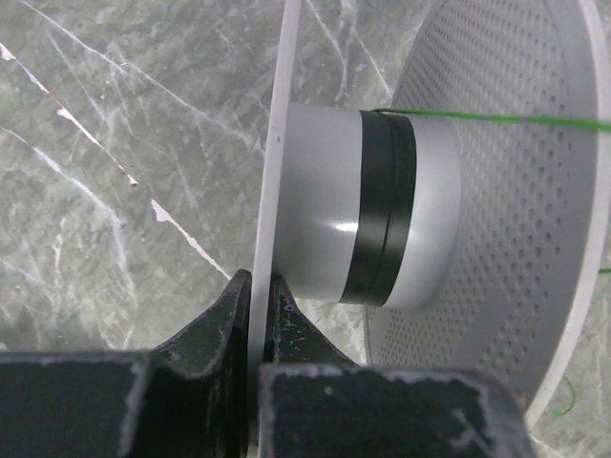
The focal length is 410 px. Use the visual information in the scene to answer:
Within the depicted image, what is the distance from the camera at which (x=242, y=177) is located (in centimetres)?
33.9

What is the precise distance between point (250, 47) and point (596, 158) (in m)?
0.305

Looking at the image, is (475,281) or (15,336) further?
(15,336)

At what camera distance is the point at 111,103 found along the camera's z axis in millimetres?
338

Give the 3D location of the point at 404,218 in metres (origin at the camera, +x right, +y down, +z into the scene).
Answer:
(0.034, -0.003, 0.148)

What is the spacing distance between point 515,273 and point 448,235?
1.38 inches

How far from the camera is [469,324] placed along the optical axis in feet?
0.430

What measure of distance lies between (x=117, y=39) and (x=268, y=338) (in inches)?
13.71

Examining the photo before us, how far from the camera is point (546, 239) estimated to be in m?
0.105

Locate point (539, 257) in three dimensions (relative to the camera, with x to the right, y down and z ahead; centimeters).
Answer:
(5.8, 0.7, 10.6)

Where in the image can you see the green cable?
(525, 118)

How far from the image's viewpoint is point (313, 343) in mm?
84

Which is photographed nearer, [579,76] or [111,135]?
[579,76]

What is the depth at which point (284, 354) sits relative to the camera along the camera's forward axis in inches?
3.06

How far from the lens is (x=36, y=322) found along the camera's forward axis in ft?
1.081

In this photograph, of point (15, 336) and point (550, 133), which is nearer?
point (550, 133)

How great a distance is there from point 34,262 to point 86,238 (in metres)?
0.049

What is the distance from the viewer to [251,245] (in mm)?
337
